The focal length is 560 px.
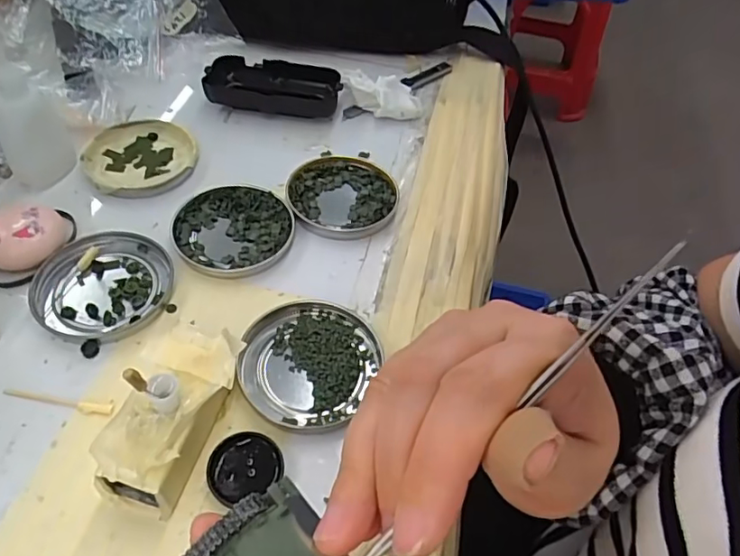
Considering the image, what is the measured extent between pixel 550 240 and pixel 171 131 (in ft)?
4.844

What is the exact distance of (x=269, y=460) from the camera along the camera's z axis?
27.6 centimetres

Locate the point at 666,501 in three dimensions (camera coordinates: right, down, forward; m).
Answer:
(0.113, 0.085, 0.220)

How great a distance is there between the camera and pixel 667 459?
0.226m

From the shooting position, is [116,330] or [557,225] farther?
[557,225]

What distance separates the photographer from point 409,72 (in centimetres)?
53.9

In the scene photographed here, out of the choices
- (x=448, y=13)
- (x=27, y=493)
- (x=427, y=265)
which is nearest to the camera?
(x=27, y=493)

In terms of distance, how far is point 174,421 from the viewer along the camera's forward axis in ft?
0.824

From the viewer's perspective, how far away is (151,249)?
35.5 centimetres

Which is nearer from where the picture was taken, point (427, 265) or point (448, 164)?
point (427, 265)

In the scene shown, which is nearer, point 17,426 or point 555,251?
point 17,426

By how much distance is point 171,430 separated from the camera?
24.7 centimetres

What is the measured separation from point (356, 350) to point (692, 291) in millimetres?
209

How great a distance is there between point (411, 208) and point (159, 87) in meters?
0.255

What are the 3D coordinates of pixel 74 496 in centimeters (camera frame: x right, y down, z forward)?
(-13.8, 10.2, 25.7)

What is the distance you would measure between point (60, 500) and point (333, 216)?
0.232 meters

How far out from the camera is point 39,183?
15.07 inches

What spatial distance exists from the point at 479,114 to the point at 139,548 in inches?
15.95

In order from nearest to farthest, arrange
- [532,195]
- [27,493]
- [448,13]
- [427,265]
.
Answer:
[27,493] < [427,265] < [448,13] < [532,195]

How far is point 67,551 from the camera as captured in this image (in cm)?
24.5

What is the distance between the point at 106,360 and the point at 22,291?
0.077m

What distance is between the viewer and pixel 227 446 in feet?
0.906

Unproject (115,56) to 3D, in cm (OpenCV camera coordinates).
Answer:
(-22.1, -19.2, 46.9)
